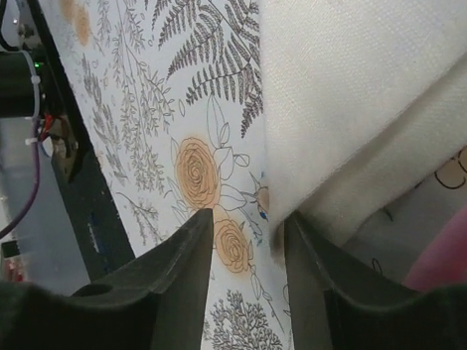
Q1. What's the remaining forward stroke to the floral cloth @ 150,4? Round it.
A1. 0.12 m

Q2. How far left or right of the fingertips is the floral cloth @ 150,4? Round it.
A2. 0.05 m to the left

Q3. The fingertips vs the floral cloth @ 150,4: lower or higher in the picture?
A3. lower

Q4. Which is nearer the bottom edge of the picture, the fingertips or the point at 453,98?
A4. the fingertips

